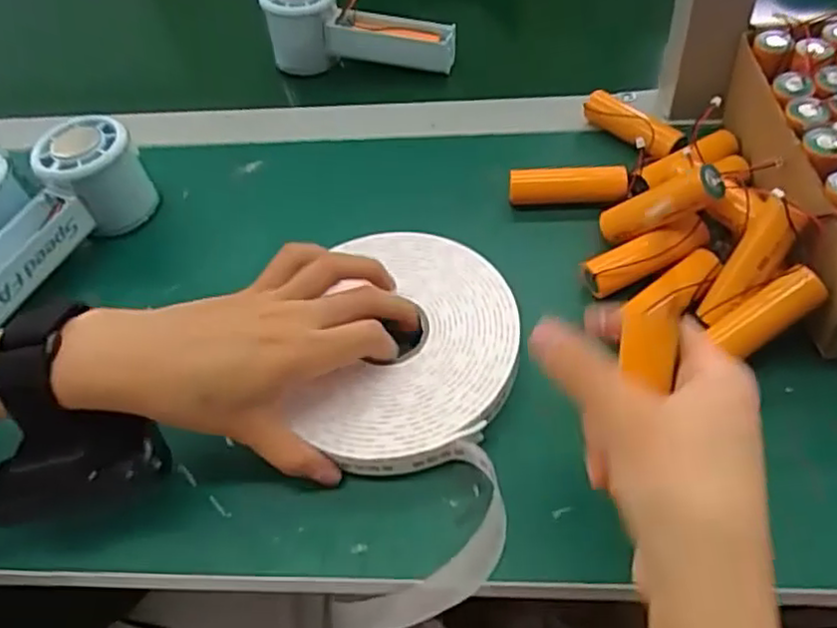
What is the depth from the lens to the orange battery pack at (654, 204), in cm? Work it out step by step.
Edge pixels: (602, 235), (721, 175)
Real size across the line of sight: about 7.4 cm
Size in pixels = sqrt((721 - 602)^2 + (235 - 175)^2) = 133 px
Focal length: about 680 px
Distance from the camera = focal length * real size / size in pixels = 680 * 7.4 / 133 = 37.8 cm
